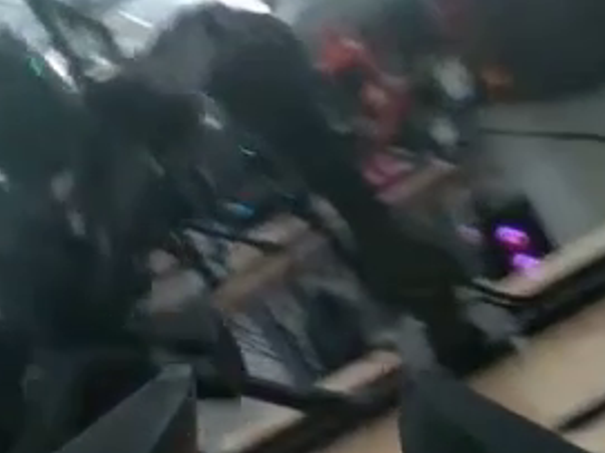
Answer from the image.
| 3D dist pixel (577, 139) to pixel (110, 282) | 4293 mm |
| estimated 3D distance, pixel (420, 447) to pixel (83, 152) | 312 mm |
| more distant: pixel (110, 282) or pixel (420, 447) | Pixel (110, 282) |
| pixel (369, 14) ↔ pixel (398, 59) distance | 342 mm |
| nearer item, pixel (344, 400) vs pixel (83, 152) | Pixel (83, 152) |
